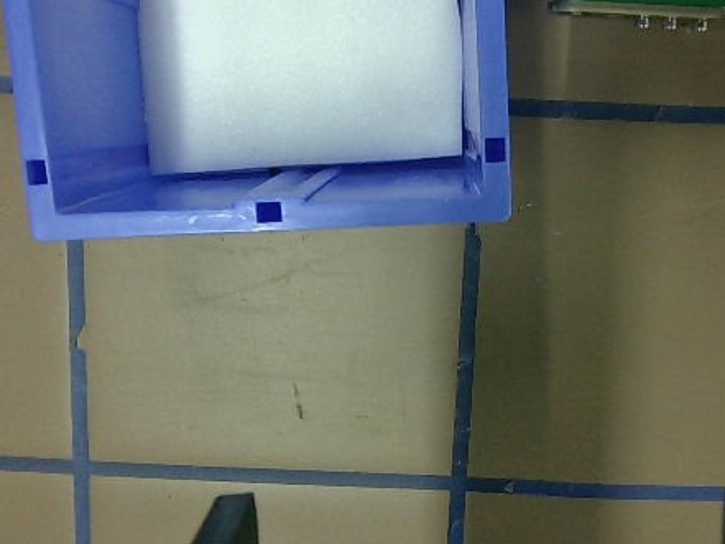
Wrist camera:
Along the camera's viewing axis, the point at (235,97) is 41.5 cm out.
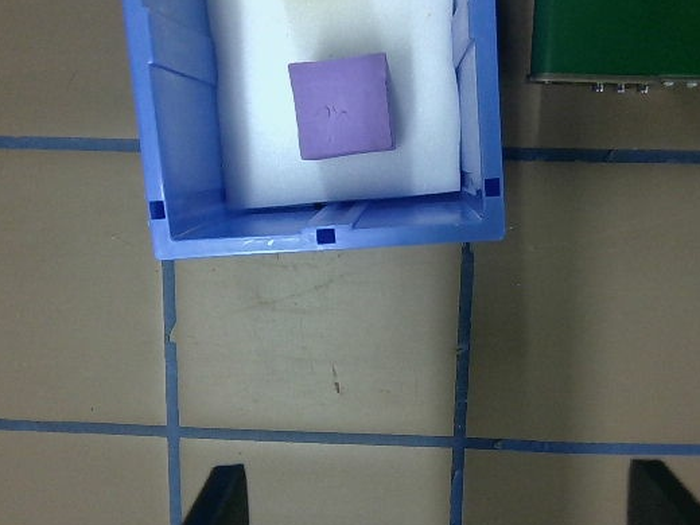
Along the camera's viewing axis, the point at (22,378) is 54.9 cm out.
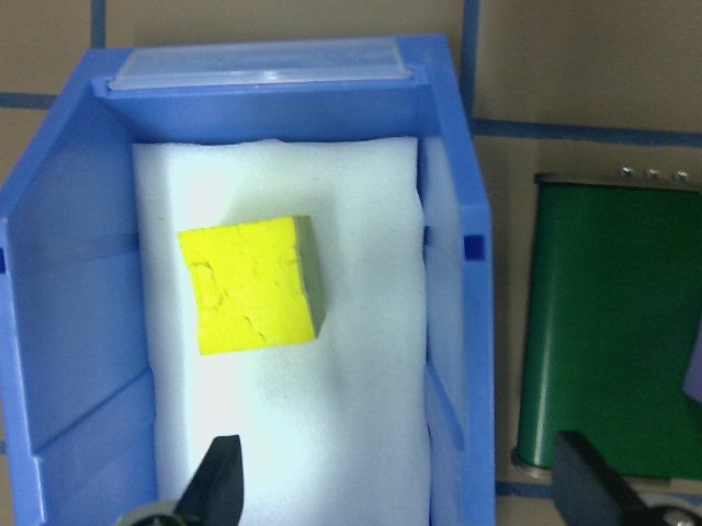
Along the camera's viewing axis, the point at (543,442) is 27.6 cm out.
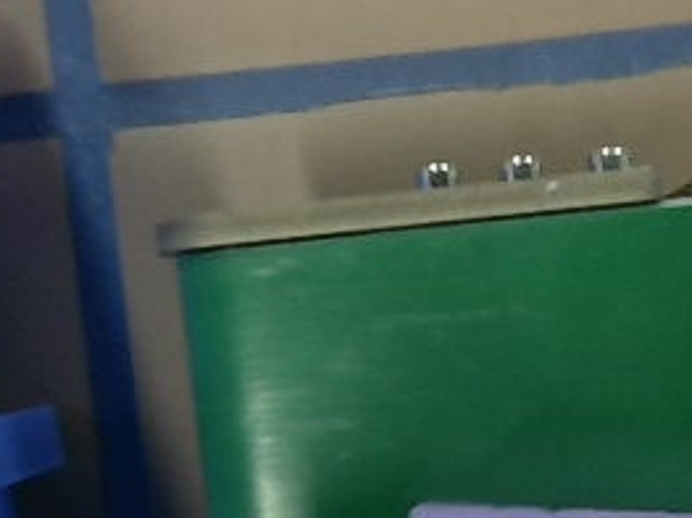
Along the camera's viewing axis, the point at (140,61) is 27.1 cm out.
